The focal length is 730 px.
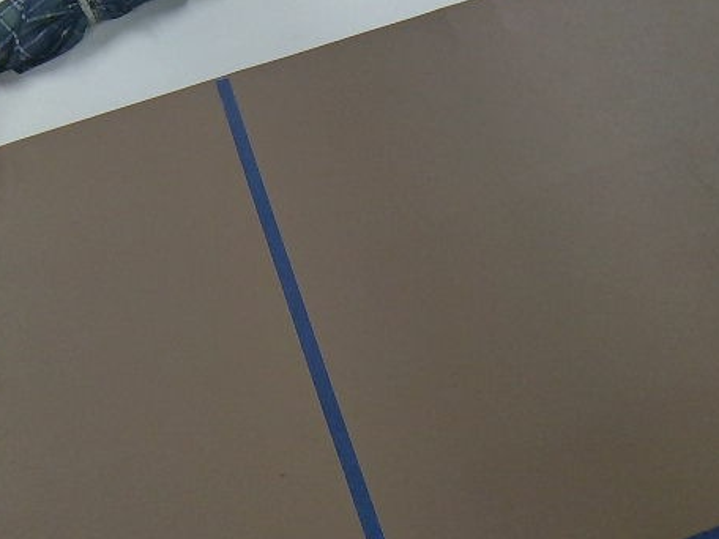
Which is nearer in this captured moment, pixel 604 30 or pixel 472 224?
pixel 472 224

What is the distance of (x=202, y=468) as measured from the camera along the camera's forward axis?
42.7 cm

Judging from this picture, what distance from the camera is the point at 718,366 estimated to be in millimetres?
436

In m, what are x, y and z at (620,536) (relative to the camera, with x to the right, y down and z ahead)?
(0.146, 0.149, 0.401)

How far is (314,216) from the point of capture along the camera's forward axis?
1.608 feet

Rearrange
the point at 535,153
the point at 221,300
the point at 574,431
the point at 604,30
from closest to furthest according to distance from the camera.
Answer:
the point at 574,431 < the point at 221,300 < the point at 535,153 < the point at 604,30

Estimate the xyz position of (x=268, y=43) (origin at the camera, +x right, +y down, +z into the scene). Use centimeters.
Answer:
(-8.1, -20.3, 67.4)

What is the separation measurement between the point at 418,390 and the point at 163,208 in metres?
0.21

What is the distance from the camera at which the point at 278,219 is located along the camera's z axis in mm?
490

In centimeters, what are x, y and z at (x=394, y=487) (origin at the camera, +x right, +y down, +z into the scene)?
(2.1, 12.6, 41.8)

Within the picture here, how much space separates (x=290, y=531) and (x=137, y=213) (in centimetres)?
23.4

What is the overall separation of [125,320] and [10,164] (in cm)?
15.0

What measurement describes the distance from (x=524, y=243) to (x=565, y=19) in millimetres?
182

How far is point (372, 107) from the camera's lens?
0.52 metres

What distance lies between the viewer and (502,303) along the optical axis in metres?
0.46

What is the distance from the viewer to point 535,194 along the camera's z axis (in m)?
0.49

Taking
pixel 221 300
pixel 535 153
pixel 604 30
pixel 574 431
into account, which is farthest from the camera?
pixel 604 30

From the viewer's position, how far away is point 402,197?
492 millimetres

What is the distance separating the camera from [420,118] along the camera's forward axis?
0.52 meters

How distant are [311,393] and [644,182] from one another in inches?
10.17

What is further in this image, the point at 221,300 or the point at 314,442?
the point at 221,300

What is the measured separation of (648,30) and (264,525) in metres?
0.43

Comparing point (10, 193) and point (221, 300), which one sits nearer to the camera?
point (221, 300)
